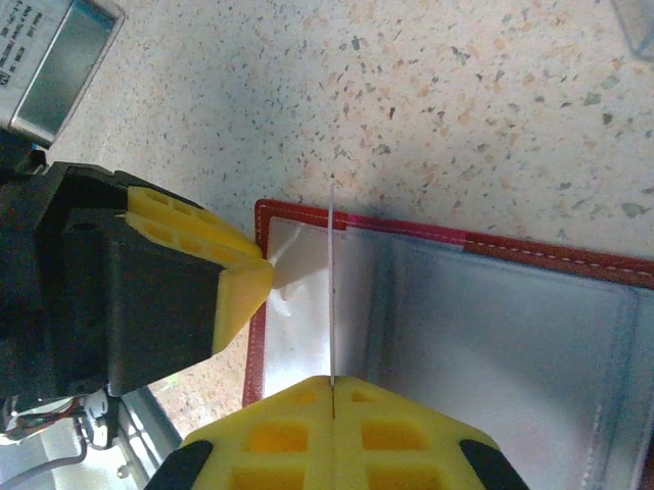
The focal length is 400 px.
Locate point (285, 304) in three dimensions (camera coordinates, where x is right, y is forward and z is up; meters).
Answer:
(-0.018, 0.171, -0.024)

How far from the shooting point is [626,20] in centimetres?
8.5

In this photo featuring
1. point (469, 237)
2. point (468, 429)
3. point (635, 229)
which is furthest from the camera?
point (469, 237)

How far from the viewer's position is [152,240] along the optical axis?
124mm

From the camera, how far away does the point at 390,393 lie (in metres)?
0.08

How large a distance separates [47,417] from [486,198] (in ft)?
1.49

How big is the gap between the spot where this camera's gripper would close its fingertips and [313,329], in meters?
0.07

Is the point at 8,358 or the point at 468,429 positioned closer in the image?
the point at 468,429

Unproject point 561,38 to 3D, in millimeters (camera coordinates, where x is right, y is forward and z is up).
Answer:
(55, 93, 50)

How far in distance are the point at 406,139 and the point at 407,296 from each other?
0.165 ft

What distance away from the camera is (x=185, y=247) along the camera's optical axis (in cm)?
14.1

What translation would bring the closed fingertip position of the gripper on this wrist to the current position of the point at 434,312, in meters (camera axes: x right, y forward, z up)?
(0.032, 0.032, 0.015)

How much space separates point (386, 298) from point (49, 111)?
0.11m

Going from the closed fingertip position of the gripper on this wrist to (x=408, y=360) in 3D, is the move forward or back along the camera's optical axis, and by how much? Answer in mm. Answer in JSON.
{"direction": "forward", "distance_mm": 40}

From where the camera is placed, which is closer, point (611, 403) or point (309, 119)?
point (611, 403)

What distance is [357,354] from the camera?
0.15 meters

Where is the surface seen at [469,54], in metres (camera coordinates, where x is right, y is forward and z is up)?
(0.039, 0.109, 0.053)

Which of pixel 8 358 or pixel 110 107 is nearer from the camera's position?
pixel 8 358

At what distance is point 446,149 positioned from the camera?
11.6 centimetres

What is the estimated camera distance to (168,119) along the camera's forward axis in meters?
0.24

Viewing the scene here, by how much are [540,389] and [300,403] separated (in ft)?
0.22

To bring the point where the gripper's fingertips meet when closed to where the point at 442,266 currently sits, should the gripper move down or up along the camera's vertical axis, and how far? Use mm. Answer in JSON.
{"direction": "up", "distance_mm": 29}

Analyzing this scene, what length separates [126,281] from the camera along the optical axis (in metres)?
0.12

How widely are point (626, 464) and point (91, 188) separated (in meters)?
0.18

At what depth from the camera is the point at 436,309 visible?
12.4 centimetres

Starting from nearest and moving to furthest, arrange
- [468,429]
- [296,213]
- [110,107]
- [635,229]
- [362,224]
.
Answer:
[468,429]
[635,229]
[362,224]
[296,213]
[110,107]

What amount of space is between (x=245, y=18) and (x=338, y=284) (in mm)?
126
